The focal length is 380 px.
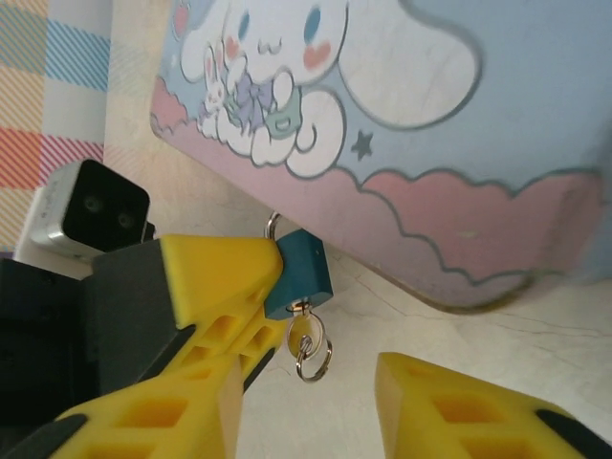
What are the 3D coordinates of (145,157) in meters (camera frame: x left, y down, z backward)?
(0.174, -0.082, -0.418)

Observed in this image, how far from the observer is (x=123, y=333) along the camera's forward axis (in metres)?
0.12

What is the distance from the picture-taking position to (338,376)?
0.18 metres

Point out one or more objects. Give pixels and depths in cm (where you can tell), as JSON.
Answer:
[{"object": "key", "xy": [301, 337], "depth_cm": 11.9}, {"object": "small wire ring", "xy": [313, 361]}, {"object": "padlock", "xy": [298, 273], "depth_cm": 12.1}]

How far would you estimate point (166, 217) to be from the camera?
364mm

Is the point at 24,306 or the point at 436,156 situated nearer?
the point at 436,156

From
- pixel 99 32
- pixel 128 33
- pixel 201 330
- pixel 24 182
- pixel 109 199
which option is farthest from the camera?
pixel 99 32

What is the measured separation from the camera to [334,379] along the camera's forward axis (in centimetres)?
18.8

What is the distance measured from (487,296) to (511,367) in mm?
84

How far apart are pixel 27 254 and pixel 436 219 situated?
0.17 meters

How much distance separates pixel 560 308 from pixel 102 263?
15.3cm

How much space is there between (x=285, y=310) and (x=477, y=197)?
0.08m

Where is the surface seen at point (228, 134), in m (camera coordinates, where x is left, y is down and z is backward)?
(0.024, -0.031, -0.121)

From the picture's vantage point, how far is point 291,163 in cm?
9.6

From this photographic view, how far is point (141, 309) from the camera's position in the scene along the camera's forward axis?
11.7 centimetres

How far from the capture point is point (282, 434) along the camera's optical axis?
21.8cm

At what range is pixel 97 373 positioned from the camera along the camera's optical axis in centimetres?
12.2

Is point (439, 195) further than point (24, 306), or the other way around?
point (24, 306)
